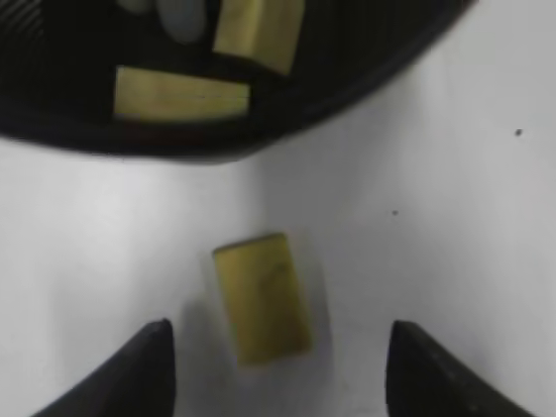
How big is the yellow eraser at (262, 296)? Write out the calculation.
Physical size ~ 3.4 cm
Opposite edges: (249, 242), (277, 357)
Apparent size = sqrt((277 - 249)**2 + (357 - 242)**2) = 118 px
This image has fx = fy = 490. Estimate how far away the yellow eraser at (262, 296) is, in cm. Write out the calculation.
Distance from the camera = focal length * physical size / apparent size = 490 * 3.4 / 118 = 14.1 cm
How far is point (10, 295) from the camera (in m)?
0.143
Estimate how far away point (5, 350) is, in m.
0.144
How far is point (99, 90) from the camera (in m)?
0.130
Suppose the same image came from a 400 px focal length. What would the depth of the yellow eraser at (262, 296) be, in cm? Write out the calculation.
Distance from the camera = focal length * physical size / apparent size = 400 * 3.4 / 118 = 11.5 cm
